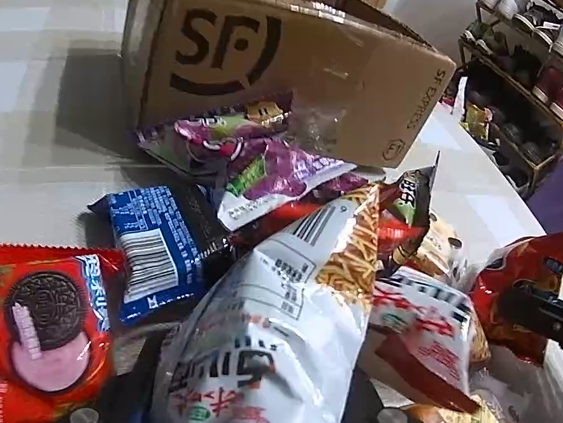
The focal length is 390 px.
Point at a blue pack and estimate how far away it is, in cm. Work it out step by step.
Pixel: (170, 234)
Edges: (125, 257), (226, 230)
Span in the image = √((226 − 125)² + (257 − 230)²) = 105 px
Actual span ≈ 4.3 cm
Depth = focal length × actual span / span in the image = 390 × 4.3 / 105 = 16.0 cm
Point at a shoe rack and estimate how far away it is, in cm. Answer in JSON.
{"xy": [495, 18], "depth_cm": 148.2}
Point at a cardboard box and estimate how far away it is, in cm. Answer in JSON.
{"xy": [216, 32], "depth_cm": 17.0}
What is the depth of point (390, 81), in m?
0.219
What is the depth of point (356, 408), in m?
0.083
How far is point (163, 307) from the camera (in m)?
0.155
